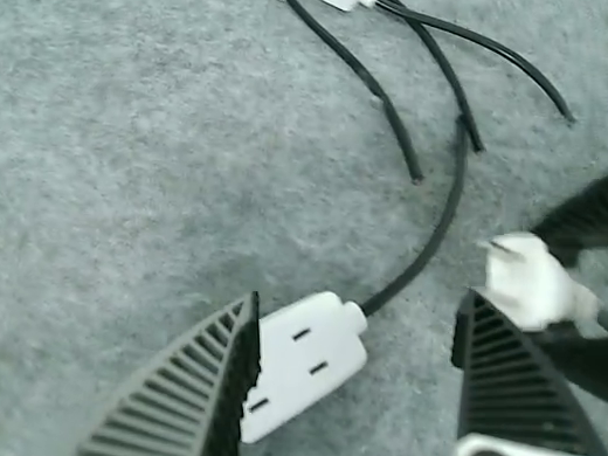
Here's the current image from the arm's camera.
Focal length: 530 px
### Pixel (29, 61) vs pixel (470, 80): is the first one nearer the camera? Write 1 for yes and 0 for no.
1

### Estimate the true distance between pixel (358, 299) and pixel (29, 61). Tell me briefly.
Straight-line distance, pixel (358, 299) to pixel (29, 61): 13.1cm.

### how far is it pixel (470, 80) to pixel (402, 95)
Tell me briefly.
Pixel (470, 80) and pixel (402, 95) are 3.3cm apart.

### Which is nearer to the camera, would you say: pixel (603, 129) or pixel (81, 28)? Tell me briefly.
Of pixel (603, 129) and pixel (81, 28), the camera is closer to pixel (81, 28).

